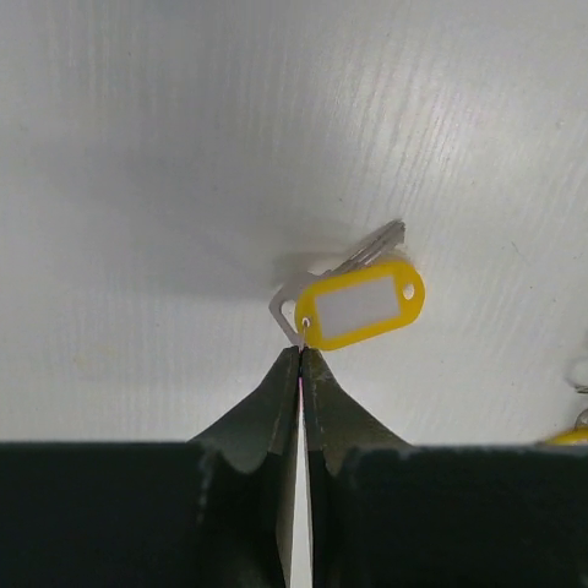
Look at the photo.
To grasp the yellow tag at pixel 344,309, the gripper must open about 2.3 cm.
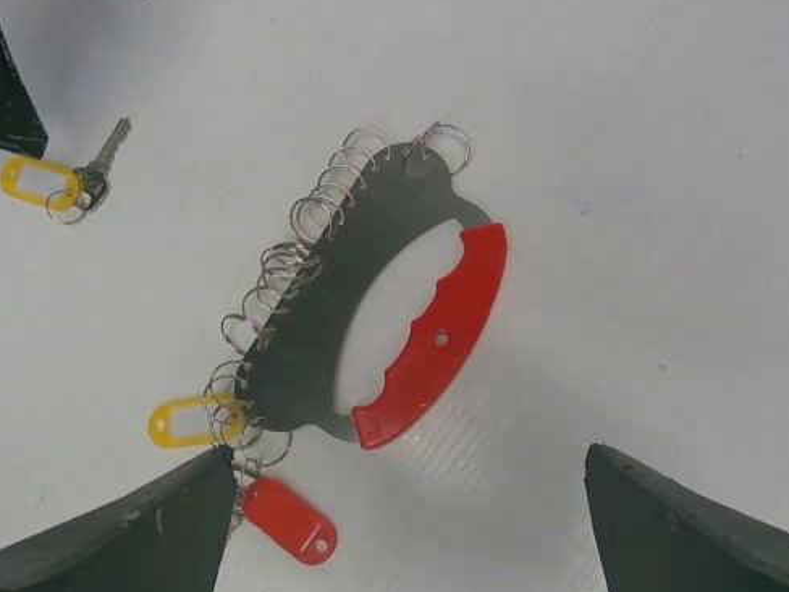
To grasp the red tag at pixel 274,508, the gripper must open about 2.2 cm.
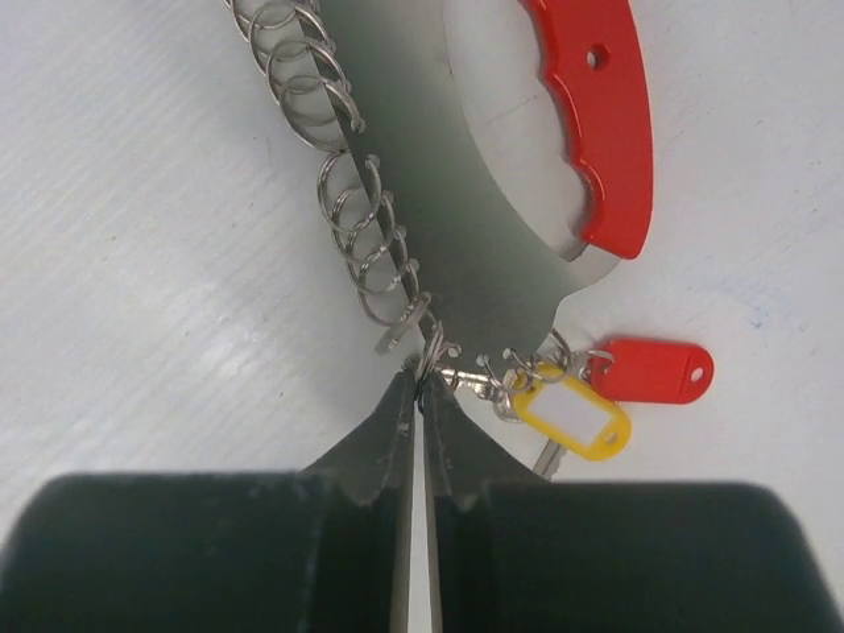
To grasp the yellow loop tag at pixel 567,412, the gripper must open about 2.1 cm.
